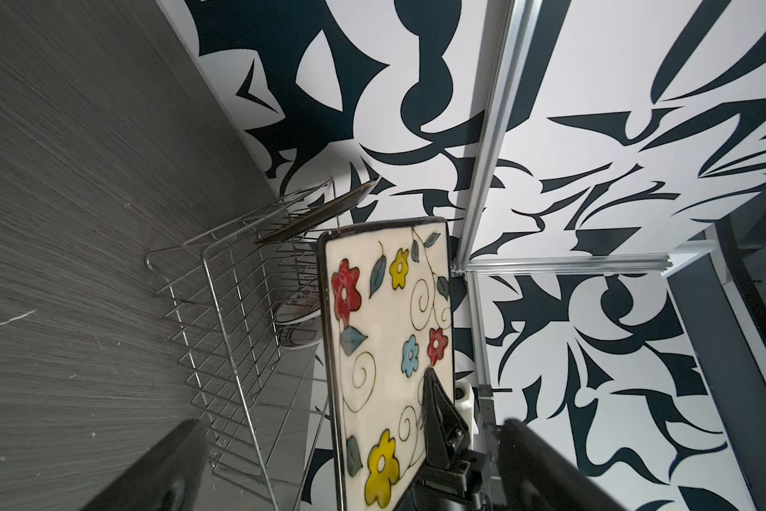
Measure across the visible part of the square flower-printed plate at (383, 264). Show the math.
Real span ≈ 21.1 cm
Edge pixels: (381, 222), (399, 503)
Span in pixels = √((399 − 381)² + (503 − 222)²) = 282 px
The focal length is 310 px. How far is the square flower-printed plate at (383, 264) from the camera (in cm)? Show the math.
Depth = focal length × real span / span in pixels = 310 × 21.1 / 282 = 23.2 cm
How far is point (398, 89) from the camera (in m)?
0.467
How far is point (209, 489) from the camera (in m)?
0.406
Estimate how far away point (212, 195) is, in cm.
43.0
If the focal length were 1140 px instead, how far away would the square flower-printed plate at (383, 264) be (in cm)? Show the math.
Depth = focal length × real span / span in pixels = 1140 × 21.1 / 282 = 85.3 cm
